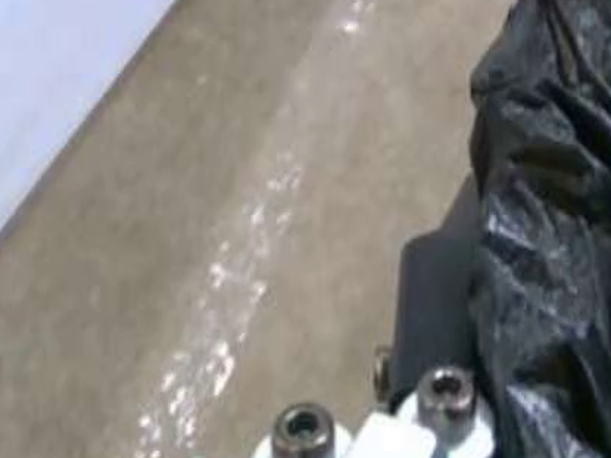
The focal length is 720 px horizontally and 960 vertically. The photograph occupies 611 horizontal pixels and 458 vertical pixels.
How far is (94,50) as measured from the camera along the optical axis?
693mm

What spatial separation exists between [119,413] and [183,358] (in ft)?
0.181

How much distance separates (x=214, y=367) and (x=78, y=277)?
134 millimetres

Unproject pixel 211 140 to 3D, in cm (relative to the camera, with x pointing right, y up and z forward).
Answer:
(-8.5, 6.4, 73.2)

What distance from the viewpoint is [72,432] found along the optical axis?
0.575 metres

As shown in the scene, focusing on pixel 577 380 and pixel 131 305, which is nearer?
pixel 577 380

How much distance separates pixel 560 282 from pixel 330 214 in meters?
0.585

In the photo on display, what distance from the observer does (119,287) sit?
644 millimetres

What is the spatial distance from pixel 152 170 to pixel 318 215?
0.516 ft

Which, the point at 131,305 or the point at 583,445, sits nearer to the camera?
the point at 583,445

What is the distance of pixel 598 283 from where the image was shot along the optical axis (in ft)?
0.320

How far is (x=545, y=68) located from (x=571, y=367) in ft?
0.130

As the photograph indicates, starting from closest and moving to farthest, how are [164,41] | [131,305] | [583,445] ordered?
[583,445], [131,305], [164,41]

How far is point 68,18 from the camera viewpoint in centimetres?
64.5

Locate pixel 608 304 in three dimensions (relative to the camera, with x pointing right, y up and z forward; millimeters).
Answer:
(43, -8, 97)

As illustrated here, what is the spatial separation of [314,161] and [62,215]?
0.223 meters

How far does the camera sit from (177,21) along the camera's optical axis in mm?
820

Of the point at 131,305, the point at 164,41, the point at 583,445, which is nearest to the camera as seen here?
the point at 583,445

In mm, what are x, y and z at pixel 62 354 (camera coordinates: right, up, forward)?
(-182, -73, 610)

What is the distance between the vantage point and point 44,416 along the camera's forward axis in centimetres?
58.2

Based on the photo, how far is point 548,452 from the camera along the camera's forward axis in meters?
0.089

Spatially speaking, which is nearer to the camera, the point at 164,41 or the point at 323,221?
the point at 323,221

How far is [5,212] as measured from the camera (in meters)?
0.644
